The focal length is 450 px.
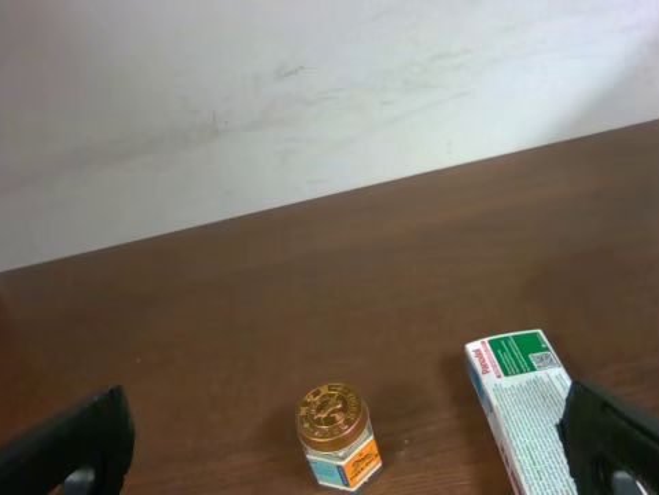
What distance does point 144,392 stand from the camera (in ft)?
1.235

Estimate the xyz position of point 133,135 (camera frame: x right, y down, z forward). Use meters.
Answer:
(-0.258, -0.148, 0.601)

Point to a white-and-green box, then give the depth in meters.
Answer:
(529, 404), 0.240 meters

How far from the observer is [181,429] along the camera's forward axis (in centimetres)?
33.1

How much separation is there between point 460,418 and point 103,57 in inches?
22.28

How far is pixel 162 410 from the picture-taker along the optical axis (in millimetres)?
353

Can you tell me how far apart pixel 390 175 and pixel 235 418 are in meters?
0.408

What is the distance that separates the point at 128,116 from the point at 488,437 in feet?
1.835

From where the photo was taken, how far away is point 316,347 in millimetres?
371

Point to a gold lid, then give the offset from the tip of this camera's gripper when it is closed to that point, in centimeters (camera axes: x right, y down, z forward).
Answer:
(339, 439), offset (0.2, 6.6, 13.7)

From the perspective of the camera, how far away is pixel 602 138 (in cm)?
58.4

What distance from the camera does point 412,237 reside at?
48.3 cm

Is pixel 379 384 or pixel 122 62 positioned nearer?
pixel 379 384

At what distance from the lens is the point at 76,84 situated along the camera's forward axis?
56.9 cm

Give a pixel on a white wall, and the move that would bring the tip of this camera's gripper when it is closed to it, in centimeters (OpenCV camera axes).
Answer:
(324, 96), offset (-0.9, -22.8, 48.1)

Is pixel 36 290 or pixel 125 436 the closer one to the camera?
pixel 125 436

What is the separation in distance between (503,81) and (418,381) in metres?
0.432

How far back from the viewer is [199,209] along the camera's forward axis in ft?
2.146

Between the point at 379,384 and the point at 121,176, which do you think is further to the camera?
the point at 121,176

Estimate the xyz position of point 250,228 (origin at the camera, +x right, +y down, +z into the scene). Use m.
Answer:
(-0.105, -0.025, 0.607)
